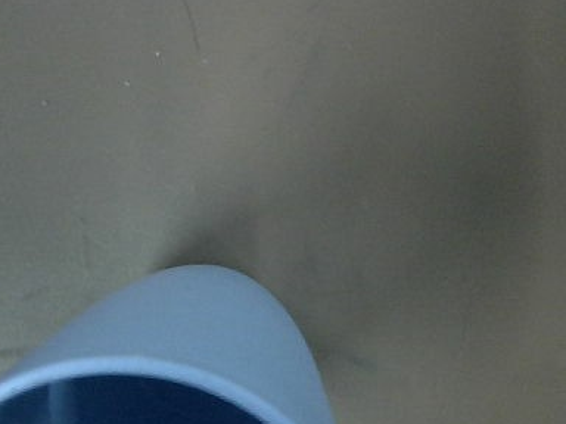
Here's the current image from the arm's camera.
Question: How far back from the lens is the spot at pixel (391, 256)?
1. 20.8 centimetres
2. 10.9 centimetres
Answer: 1. 20.8 centimetres

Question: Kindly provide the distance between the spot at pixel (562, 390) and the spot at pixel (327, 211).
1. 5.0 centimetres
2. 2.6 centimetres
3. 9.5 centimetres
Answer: 3. 9.5 centimetres

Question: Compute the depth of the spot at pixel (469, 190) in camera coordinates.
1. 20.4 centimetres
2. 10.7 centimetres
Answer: 1. 20.4 centimetres

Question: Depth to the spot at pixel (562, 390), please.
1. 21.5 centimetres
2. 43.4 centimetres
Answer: 1. 21.5 centimetres

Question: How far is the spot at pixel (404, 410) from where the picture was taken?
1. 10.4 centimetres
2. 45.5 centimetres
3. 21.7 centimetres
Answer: 3. 21.7 centimetres

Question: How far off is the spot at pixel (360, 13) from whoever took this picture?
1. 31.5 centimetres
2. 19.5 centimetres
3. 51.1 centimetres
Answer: 2. 19.5 centimetres

